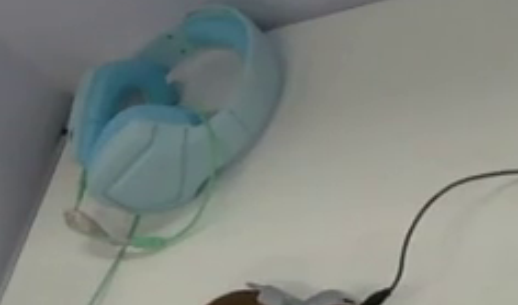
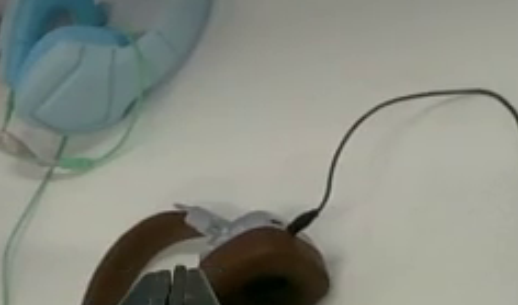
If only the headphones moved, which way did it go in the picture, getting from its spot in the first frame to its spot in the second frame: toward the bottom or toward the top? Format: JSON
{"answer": "toward the top"}
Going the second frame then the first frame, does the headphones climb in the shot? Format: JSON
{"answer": "no"}
